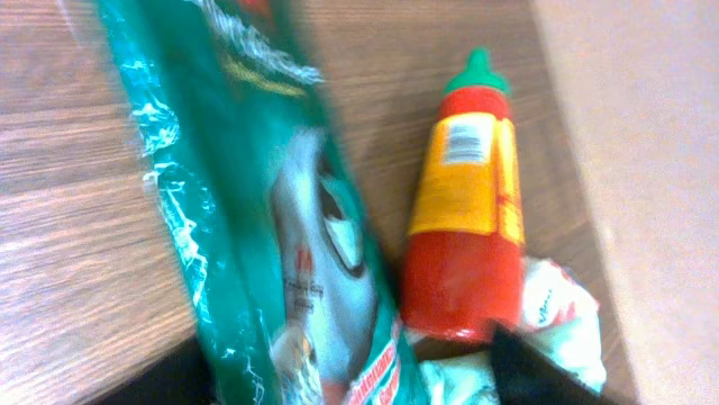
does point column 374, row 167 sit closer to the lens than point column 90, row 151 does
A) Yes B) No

B

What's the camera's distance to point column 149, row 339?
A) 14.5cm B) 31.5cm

A

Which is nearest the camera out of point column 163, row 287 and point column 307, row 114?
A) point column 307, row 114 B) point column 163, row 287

B

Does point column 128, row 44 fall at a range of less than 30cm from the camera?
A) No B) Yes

B

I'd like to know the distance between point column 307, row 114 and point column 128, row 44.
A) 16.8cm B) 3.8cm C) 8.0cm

C

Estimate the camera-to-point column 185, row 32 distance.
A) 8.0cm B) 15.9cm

B

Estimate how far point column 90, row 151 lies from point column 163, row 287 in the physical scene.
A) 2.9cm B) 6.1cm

B

